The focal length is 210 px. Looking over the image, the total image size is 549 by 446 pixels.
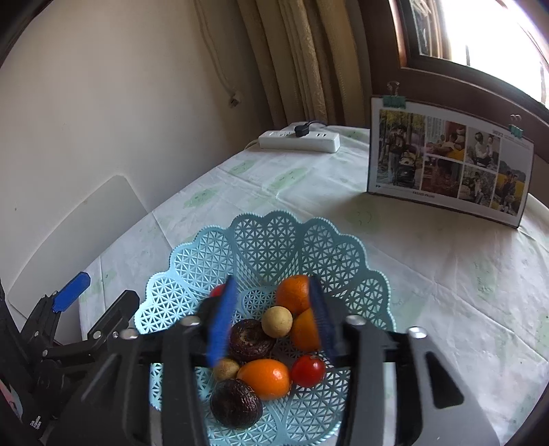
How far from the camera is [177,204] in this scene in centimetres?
38.4

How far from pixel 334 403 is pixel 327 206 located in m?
0.24

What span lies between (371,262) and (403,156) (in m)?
0.16

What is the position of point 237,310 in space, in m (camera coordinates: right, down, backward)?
(-0.036, 0.085, -0.201)

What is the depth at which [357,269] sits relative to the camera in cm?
16.3

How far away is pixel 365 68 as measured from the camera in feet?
1.69

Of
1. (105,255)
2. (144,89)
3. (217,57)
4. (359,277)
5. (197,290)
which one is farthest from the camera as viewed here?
(217,57)

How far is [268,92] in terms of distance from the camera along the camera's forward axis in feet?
2.22

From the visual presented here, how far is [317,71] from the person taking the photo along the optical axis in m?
0.52

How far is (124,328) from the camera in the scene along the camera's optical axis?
103mm

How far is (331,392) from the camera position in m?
0.11

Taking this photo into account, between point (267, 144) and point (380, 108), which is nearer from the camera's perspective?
point (380, 108)

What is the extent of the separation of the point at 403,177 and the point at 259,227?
0.693 ft

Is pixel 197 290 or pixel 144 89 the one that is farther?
pixel 144 89

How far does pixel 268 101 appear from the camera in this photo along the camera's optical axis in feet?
2.30

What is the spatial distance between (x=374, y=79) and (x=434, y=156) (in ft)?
1.77

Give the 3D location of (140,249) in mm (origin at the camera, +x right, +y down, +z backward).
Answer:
(-227, 40, -310)

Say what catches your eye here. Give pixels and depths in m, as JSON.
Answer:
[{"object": "dark brown fruit", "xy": [249, 340], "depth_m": 0.152}, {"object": "round tan fruit", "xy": [277, 321], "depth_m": 0.148}, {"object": "light blue lattice basket", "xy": [268, 237], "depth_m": 0.222}, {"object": "clipped photo board", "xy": [446, 165], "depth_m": 0.206}]
